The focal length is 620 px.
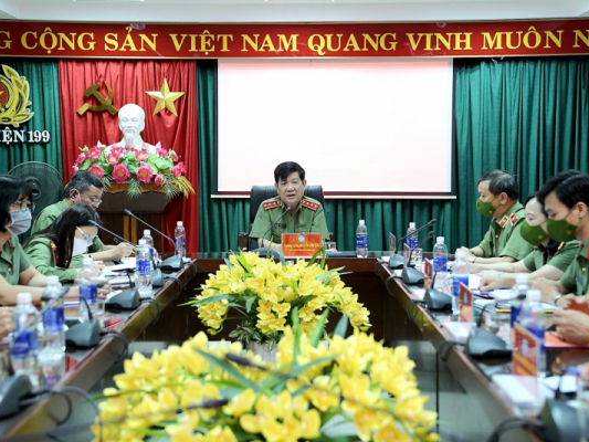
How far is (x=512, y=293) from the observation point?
2132 mm

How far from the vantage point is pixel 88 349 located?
58.4 inches

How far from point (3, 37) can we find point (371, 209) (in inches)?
132

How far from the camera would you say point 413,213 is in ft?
17.4

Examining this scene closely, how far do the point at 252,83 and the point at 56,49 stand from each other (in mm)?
1638

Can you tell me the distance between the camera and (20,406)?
108cm

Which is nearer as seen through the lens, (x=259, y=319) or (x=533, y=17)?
(x=259, y=319)

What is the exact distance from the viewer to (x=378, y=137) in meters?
5.22

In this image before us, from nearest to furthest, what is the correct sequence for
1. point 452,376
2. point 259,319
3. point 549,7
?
point 452,376 → point 259,319 → point 549,7

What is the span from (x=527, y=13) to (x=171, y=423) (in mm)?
4915

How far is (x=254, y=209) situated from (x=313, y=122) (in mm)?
1376

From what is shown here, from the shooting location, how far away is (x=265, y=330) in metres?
1.80

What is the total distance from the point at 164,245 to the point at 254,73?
1626 mm

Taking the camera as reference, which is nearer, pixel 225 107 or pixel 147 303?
pixel 147 303

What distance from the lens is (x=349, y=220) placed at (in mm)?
5317

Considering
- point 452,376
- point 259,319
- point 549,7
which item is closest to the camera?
point 452,376

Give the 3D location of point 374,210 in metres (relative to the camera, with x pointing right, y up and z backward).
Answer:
(0.68, 0.09, -5.29)

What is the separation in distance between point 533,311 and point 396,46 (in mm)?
4062

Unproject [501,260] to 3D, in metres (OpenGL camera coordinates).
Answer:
(1.06, -0.20, -3.16)

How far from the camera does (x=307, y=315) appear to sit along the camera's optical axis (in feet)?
6.01

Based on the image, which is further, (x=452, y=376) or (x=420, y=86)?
(x=420, y=86)

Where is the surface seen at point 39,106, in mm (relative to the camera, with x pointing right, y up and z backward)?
(-2172, 973, -5260)

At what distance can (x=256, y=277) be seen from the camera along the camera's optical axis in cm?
183
